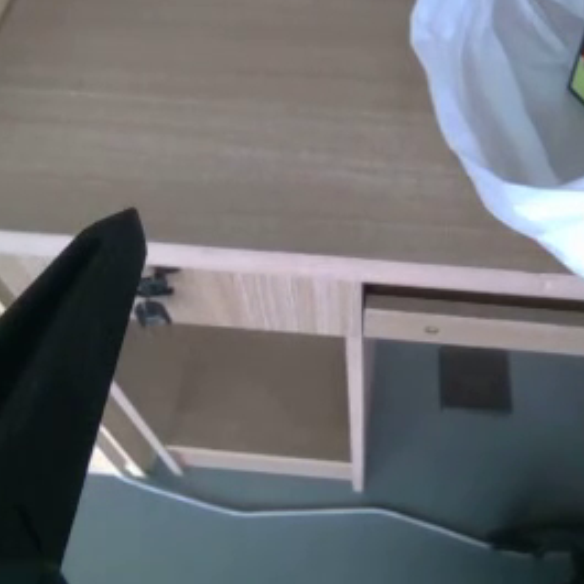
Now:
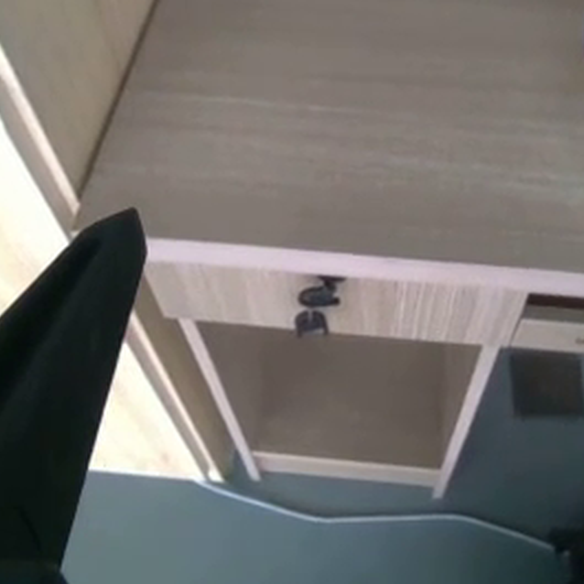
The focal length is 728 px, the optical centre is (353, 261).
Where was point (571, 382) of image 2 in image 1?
[497, 375]
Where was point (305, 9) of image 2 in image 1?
[161, 3]
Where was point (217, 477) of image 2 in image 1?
[137, 471]
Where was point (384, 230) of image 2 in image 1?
[205, 219]
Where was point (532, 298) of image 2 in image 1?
[368, 288]
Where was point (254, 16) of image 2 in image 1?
[110, 10]
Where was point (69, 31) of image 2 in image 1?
out of view
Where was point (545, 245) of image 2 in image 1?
[363, 233]
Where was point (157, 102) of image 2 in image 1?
[0, 96]
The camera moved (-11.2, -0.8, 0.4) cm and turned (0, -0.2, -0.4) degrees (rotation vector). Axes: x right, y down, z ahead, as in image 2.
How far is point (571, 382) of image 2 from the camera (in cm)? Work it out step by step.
Same point in image 1: (497, 375)
Lens distortion: small
Corrected for the turn = (497, 375) rotated by (0, 0.2, 0.4) degrees = (499, 376)
Shift in x = 499 − 571 = -72 px
Pixels from centre = 499 − 353 = 146 px
Depth = (focal length × move right − pixels from centre × move ahead) / shift = (728 × (-11.2) − 146 × 0.4) / (-72) = (-8153.6 − 58.4) / (-72) = -8212 / (-72) = 114.1 cm
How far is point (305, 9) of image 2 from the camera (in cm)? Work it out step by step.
Same point in image 1: (161, 3)
Lens distortion: small
Corrected for the turn = (161, 3) rotated by (0, 0.2, 0.4) degrees = (166, 2)
Shift in x = 166 − 305 = -139 px
Pixels from centre = 166 − 353 = -187 px
Depth = (focal length × move right − pixels from centre × move ahead) / shift = (728 × (-11.2) − (-187) × 0.4) / (-139) = (-8153.6 − (-74.8)) / (-139) = -8078.8 / (-139) = 58.1 cm
